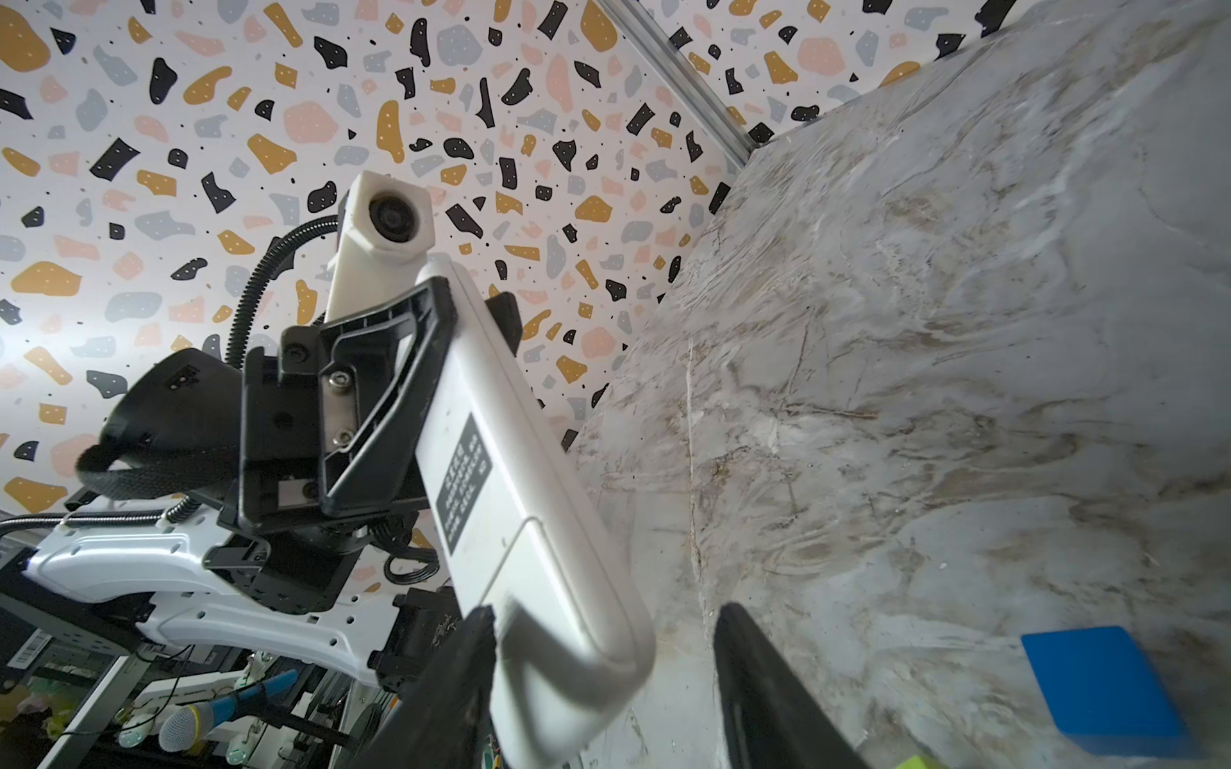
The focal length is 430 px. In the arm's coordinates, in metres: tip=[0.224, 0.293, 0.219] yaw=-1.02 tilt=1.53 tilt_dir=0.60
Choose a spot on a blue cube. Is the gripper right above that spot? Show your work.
Blue cube: at (1106, 686)
Going straight down, the gripper lands at: (600, 626)
Error right in the image ~ 0.064 m
Error up in the image ~ 0.020 m (measured parallel to the ground, though from here the point appears below the landing spot)
Image right, in the arm's axes = (cos(yaw), sin(yaw)) = (cos(-1.02), sin(-1.02)) = (0.523, -0.852)
Image up, in the arm's axes = (-sin(yaw), cos(yaw)) = (0.852, 0.523)
Move = error right * image right + error up * image up = 0.064 * (0.523, -0.852) + 0.020 * (0.852, 0.523) = (0.051, -0.044) m
Goal = tip + move = (0.224, 0.293) + (0.051, -0.044) = (0.275, 0.249) m
Distance to move = sqrt(0.051**2 + (-0.044)**2) = 0.067 m
Lined up (within 0.02 m)? 0.067 >= 0.02, so no
